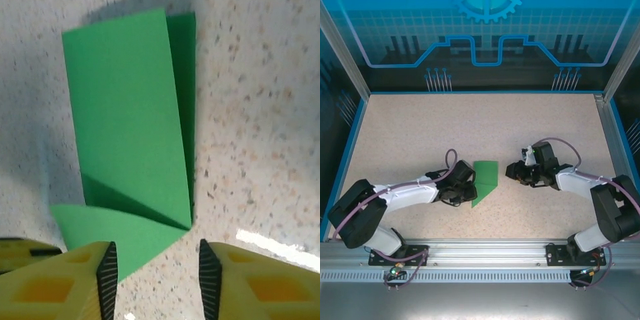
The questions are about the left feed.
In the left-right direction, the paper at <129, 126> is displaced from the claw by 1.5 cm to the left.
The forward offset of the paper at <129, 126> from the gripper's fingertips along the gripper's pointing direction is 9.1 cm.
